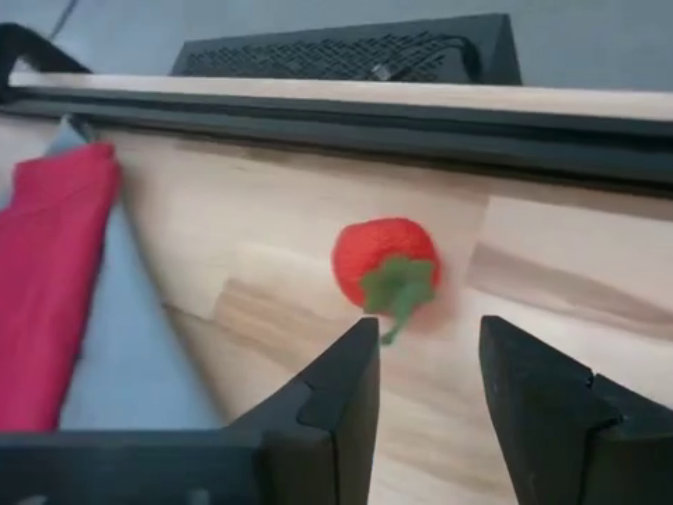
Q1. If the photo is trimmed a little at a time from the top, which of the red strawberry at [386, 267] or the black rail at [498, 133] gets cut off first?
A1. the black rail

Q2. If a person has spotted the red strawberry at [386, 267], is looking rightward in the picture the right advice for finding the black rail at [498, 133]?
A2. yes

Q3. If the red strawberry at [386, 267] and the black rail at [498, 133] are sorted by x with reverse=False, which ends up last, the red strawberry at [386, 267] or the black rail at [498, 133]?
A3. the black rail

